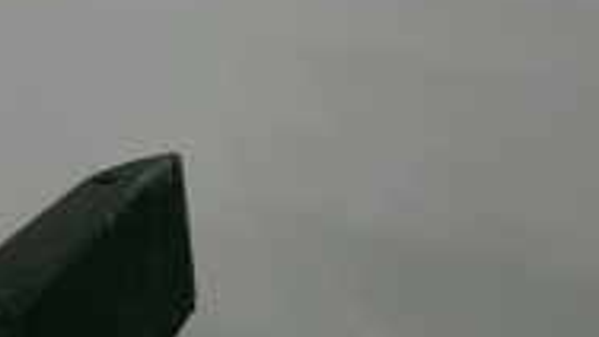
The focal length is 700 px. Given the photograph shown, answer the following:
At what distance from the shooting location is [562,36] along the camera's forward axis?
0.15 metres

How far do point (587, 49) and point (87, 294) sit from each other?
118 millimetres

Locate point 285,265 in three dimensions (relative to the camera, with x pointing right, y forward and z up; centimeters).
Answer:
(-0.2, 13.5, -1.8)

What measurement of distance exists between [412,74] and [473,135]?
0.02 metres

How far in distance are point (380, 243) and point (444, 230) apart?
0.01 metres

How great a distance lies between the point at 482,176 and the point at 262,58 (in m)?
0.06

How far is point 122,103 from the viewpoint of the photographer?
161 millimetres

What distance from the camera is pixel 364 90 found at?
151 millimetres

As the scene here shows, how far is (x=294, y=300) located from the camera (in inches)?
5.15

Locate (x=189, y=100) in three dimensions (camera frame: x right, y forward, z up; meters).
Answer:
(-0.023, 0.158, 0.015)

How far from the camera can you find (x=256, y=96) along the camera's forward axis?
15.6 centimetres

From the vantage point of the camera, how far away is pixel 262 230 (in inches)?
5.48

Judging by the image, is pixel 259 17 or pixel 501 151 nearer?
pixel 501 151

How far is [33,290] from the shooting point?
6.7 centimetres

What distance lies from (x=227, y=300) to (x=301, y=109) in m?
0.04

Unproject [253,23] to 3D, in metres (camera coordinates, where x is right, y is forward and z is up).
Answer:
(-0.010, 0.167, 0.034)

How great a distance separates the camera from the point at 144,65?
166 millimetres

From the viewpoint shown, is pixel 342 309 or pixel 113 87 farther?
pixel 113 87

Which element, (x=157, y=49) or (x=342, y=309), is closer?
(x=342, y=309)

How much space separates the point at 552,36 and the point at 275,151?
0.221 feet

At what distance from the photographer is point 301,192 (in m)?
0.14
